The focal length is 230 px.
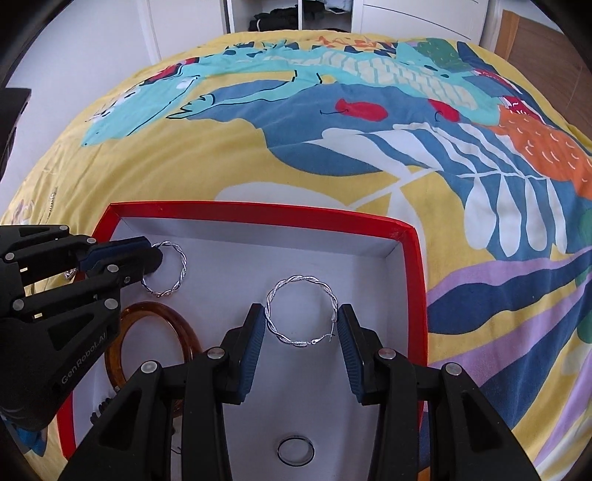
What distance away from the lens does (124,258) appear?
10.3cm

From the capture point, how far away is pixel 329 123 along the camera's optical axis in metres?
0.20

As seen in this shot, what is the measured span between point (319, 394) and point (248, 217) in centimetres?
9.9

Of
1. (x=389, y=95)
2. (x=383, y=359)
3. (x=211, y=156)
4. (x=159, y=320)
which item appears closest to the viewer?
(x=383, y=359)

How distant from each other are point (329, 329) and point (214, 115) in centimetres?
25.5

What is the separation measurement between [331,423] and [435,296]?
92 millimetres

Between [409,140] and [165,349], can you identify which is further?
[409,140]

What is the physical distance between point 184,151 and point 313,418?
0.783ft

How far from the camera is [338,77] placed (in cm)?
27.1

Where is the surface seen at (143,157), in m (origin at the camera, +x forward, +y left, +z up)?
(0.195, 0.177, 0.107)

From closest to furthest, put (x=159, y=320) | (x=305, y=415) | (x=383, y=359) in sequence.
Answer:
(x=383, y=359), (x=305, y=415), (x=159, y=320)

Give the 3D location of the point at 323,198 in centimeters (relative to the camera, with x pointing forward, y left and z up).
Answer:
(15.0, -1.5, 3.6)

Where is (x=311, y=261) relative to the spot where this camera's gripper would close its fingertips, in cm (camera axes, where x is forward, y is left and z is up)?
(0.3, -0.5, 3.1)

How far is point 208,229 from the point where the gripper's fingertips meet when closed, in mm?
76

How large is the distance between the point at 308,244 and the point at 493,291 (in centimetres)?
12.9

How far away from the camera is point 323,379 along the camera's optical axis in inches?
4.08

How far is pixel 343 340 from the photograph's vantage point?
0.10 m

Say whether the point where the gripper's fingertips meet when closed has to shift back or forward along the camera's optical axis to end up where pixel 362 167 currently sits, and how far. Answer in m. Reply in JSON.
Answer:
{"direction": "forward", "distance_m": 0.024}

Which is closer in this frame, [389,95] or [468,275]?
[468,275]

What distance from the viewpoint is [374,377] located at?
0.07 metres

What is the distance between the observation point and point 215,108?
230 millimetres

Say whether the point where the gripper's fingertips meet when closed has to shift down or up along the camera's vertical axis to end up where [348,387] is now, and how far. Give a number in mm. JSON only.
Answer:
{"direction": "down", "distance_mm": 33}

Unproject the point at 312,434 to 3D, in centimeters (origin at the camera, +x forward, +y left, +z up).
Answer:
(8.9, -0.5, -9.3)

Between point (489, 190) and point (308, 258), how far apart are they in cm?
18.5

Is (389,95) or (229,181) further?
(389,95)

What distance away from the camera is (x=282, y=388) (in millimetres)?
102

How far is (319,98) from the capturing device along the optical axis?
231mm
